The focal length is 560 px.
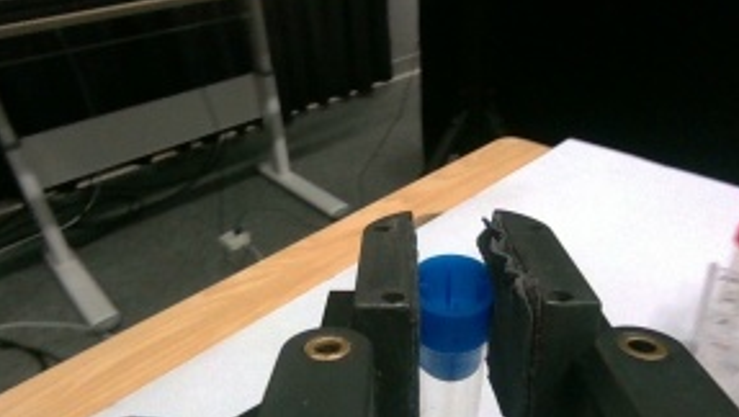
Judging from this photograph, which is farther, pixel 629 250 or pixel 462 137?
pixel 462 137

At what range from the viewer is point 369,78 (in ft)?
8.944

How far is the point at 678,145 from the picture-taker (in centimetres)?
107.8

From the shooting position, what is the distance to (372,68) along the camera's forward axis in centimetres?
272.4

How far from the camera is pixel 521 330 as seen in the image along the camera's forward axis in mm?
77

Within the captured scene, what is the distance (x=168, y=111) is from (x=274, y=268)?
4.326ft

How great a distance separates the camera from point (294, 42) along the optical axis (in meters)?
2.389

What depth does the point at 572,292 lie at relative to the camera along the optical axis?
0.073 m

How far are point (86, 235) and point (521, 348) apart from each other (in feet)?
6.526

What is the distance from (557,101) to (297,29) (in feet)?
4.471

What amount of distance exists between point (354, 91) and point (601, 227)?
2242mm

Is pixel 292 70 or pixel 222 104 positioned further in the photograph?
pixel 292 70

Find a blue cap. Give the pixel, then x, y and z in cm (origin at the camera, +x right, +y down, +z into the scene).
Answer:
(454, 320), at (1.3, 1.8, 8.6)

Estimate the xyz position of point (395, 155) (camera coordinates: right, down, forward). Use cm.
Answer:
(10.0, -19.9, 215.2)

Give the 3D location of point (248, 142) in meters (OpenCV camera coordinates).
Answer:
(-0.500, -0.270, 2.377)

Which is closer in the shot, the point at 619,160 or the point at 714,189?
the point at 714,189

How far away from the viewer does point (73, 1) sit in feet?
3.286

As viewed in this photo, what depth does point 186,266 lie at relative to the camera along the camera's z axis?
1631mm
